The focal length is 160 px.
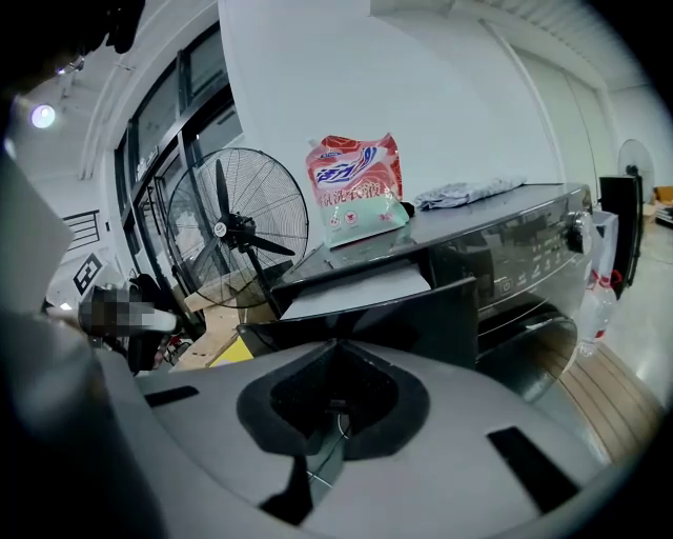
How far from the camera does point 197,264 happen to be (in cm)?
65.3

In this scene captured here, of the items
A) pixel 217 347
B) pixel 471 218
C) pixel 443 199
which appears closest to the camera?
pixel 471 218

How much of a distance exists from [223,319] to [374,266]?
128.9 cm

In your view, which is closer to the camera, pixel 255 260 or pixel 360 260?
pixel 360 260

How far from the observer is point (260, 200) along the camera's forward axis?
2.432 ft

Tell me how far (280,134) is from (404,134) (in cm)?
72.7

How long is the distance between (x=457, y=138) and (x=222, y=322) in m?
2.000

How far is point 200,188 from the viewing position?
126.1cm

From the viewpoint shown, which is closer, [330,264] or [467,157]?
[330,264]

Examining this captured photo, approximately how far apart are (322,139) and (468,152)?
0.958m

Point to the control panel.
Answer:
(526, 259)

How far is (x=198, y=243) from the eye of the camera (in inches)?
55.68

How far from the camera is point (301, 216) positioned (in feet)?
2.336

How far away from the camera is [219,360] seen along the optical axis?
0.540 m

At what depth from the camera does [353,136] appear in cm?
73.9

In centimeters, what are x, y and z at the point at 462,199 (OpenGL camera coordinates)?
(24.6, 13.0, -25.2)

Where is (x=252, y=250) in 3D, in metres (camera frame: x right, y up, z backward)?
(-0.448, 0.082, -0.778)

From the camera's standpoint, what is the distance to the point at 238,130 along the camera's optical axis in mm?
1076
